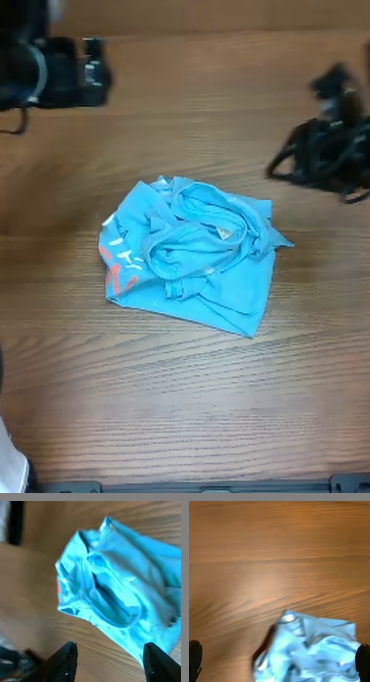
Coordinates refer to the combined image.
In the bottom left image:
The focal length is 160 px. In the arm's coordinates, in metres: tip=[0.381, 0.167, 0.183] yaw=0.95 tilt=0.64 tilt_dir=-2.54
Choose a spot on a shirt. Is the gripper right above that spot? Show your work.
Shirt: at (125, 587)
Going straight down, the gripper lands at: (178, 594)
Gap right in the image ≈ -0.059 m
Gap up in the image ≈ 0.011 m
Image right, in the arm's axes = (cos(yaw), sin(yaw)) = (cos(0.95), sin(0.95)) = (0.582, 0.813)
Image up, in the arm's axes = (-sin(yaw), cos(yaw)) = (-0.813, 0.582)
Move = gap right × image right + gap up × image up = -0.059 × (0.582, 0.813) + 0.011 × (-0.813, 0.582) = (-0.043, -0.042) m
Goal = tip + move = (0.381, 0.167) + (-0.043, -0.042) = (0.338, 0.125) m
Length of the move = √((-0.043)² + (-0.042)²) = 0.060 m
Lined up (within 0.02 m)? 0.060 ≥ 0.02, so no
